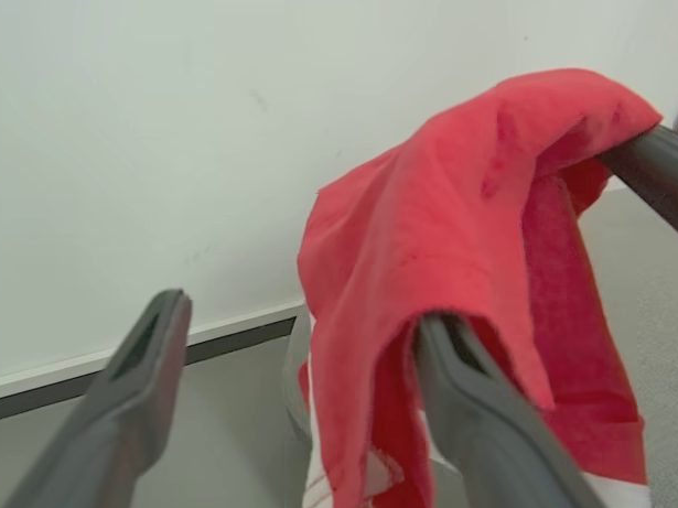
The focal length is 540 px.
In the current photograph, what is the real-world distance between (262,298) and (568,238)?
0.720 metres

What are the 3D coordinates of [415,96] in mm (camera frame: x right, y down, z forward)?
(120, -256, 888)

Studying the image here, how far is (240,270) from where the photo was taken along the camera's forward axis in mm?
831

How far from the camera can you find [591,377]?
22.4 cm

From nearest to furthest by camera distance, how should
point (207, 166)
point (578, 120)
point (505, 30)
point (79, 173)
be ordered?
point (578, 120)
point (79, 173)
point (207, 166)
point (505, 30)

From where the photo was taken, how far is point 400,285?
0.108m

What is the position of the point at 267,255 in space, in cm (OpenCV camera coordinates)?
(-11.7, 0.2, 85.5)

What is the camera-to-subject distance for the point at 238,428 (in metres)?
0.800

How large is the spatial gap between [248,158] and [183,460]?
429mm

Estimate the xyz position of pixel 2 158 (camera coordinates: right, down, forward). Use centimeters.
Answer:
(-35.7, -10.3, 53.4)

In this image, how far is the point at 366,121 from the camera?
0.848 meters

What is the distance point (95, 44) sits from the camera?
0.543 meters

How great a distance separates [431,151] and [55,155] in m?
0.555

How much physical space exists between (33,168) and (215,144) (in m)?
0.225

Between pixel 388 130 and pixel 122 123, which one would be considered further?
pixel 388 130

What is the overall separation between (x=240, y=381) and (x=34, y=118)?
1.735ft

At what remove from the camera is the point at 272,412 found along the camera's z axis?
2.755 ft

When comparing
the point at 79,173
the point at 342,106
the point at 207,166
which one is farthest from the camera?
the point at 342,106

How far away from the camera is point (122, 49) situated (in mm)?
563

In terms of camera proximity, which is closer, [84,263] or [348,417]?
[348,417]

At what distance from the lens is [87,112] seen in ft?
1.870

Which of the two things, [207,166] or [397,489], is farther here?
[207,166]

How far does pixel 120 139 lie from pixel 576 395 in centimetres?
55.5
